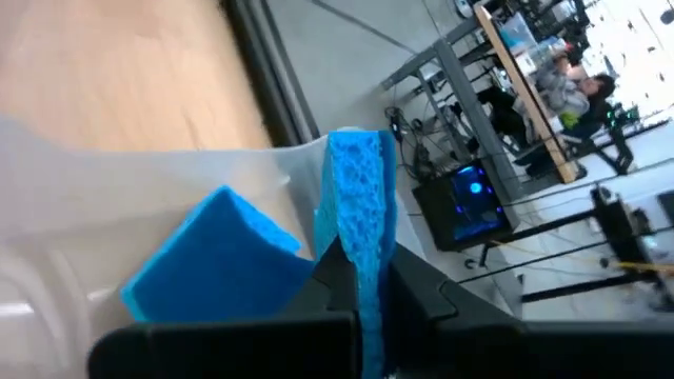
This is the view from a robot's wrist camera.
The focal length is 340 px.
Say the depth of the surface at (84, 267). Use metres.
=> The distance from the camera to the surface at (84, 267) is 0.153 metres.
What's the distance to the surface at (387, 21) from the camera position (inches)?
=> The range from the camera to the surface at (387, 21) is 130.6 inches.
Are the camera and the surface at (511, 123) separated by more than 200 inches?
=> no
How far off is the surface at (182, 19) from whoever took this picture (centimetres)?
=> The z-distance from the camera to the surface at (182, 19) is 25.4 centimetres.
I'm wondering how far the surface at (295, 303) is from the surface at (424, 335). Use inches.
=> As the crow flies, the surface at (424, 335) to the surface at (295, 303) is 1.0 inches.
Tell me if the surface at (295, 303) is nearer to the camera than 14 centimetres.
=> yes
